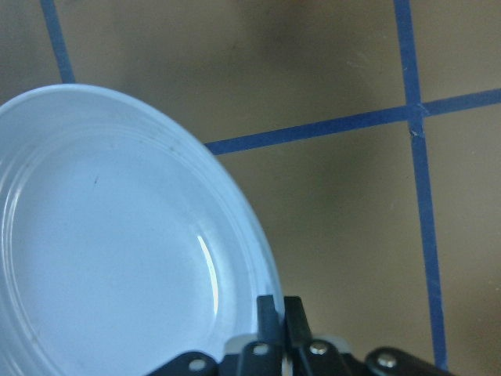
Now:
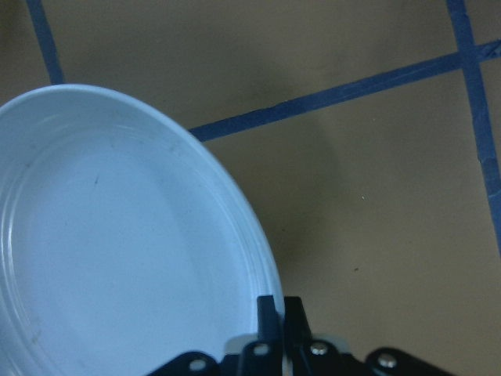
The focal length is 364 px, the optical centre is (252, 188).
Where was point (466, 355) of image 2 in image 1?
out of view
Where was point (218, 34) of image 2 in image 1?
out of view
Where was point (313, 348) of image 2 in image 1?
on the gripper
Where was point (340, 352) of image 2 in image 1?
on the gripper
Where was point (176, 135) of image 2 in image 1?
moved
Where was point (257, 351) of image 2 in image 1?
on the gripper
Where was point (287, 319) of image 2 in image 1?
on the gripper
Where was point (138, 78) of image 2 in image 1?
out of view
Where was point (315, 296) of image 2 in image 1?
out of view
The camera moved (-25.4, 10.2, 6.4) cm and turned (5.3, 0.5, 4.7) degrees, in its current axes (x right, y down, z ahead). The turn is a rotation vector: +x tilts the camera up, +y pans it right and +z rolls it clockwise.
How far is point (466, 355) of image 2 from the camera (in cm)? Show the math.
Same point in image 1: out of view, so can't triangulate
Estimated depth ≈ 23.4 cm
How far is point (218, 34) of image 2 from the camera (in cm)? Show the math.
Same point in image 1: out of view, so can't triangulate
Estimated depth ≈ 22.2 cm
